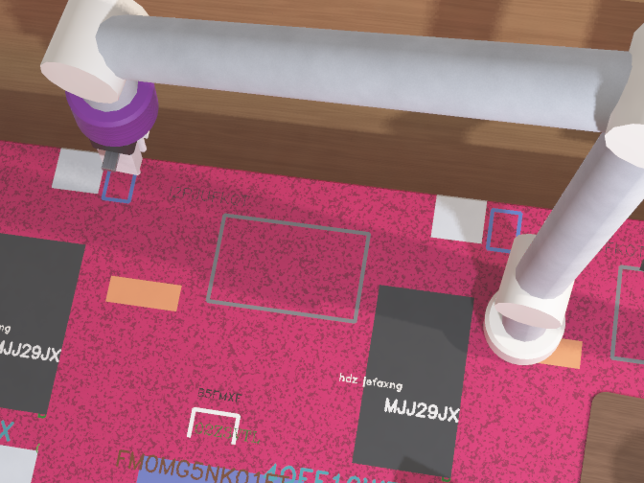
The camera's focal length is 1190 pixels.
What's the camera's distance to the surface at (19,196)? 125.1 centimetres from the camera.
Of the two, the surface at (516,332) and the surface at (289,54), which one is farther back? The surface at (516,332) lies farther out.
Check whether the distance from the camera to the surface at (533,304) is below 200 centimetres. Yep
is the camera less than 200 centimetres away from the surface at (131,168) Yep
Tell me how far it is between the surface at (533,304) and the surface at (516,332). Best guess: 13.0 centimetres.
